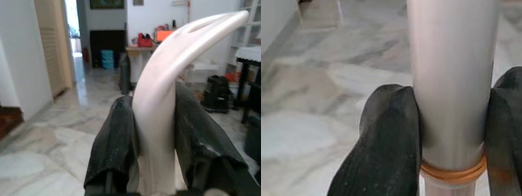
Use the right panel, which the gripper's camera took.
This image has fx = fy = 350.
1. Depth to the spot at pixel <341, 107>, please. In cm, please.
I'd estimate 138.1 cm.
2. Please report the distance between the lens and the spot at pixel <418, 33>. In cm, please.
Depth: 7.8 cm.
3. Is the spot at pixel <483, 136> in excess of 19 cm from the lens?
no
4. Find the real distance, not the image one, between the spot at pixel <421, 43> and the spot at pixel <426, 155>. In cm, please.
approx 3.4 cm
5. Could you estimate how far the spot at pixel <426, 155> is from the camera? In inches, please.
Somewhere near 3.9 in.
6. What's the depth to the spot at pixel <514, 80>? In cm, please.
Close to 10.4 cm.
